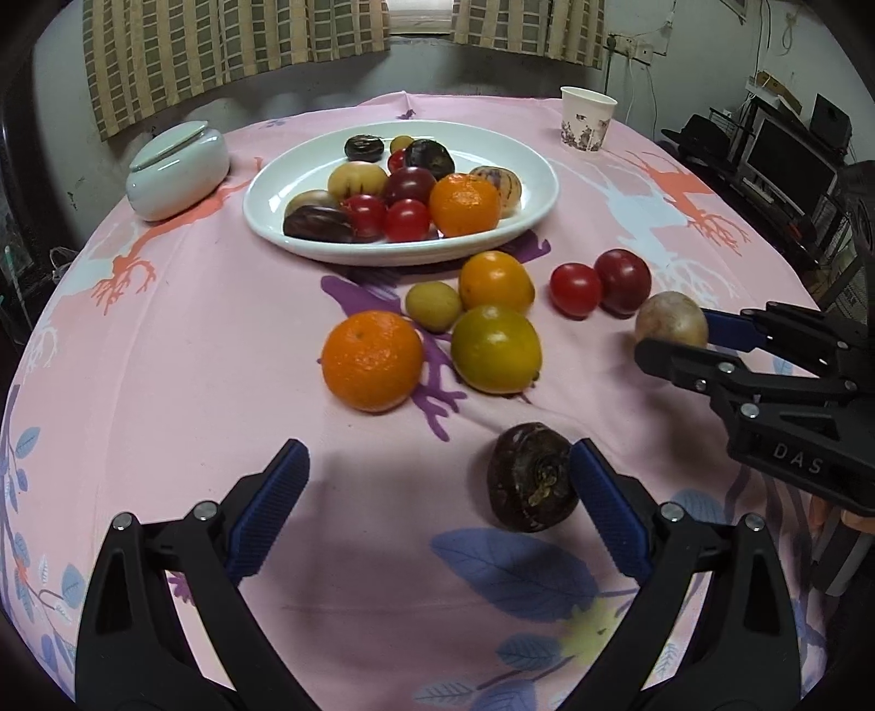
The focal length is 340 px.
Which direction must the wide white ceramic plate at pixel (302, 169) be moved, horizontally, to be centred in the photograph? Right
For grasp planning: is the width of the orange citrus at pixel (372, 356) more than 0.064m? No
How must the orange citrus at pixel (372, 356) translate in the camera frame (left/right, up/down, forward/back) to arrive where the wide white ceramic plate at pixel (302, 169) is? Left by 0.105m, up by 0.175m, forward by 0.141m
